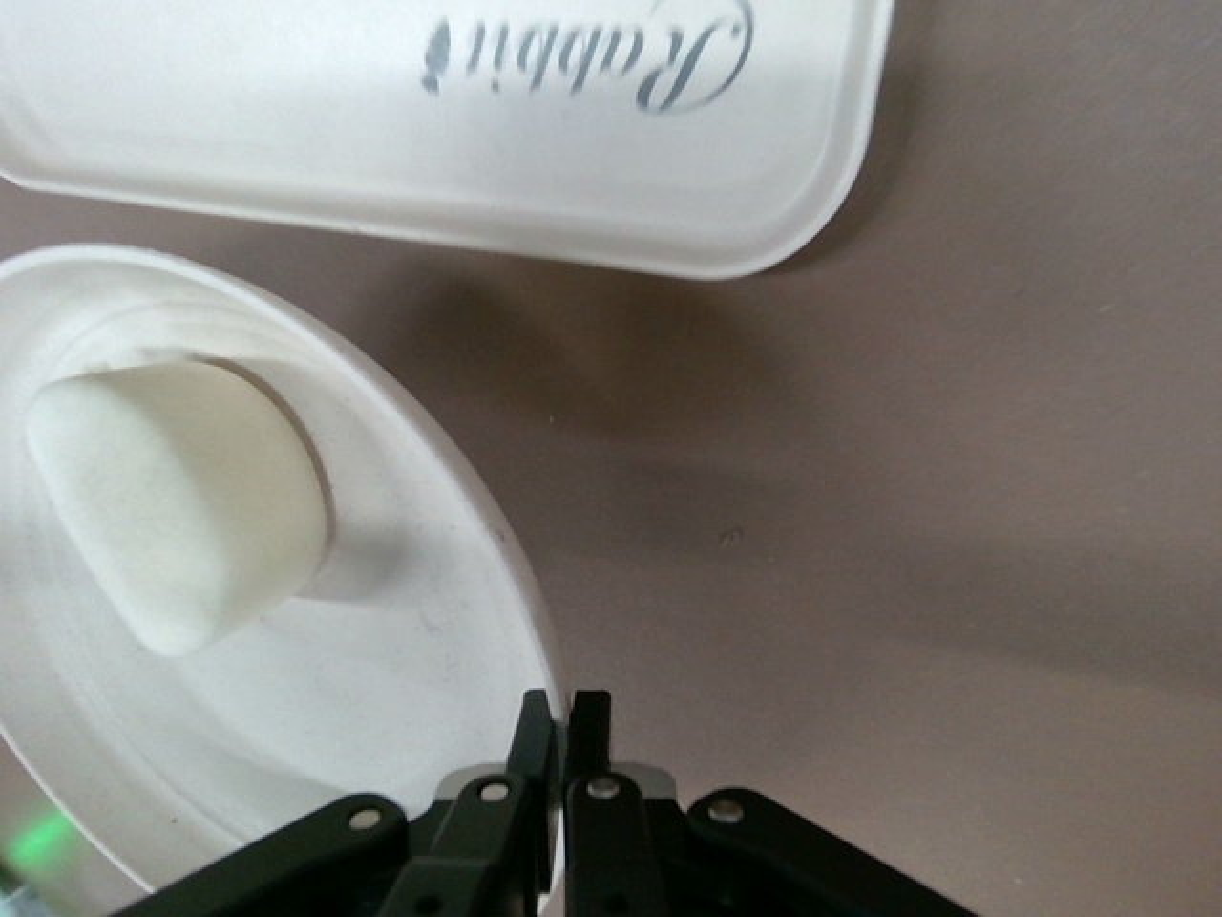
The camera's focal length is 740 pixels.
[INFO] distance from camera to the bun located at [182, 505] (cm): 16.0
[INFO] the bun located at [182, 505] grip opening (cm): 5.8
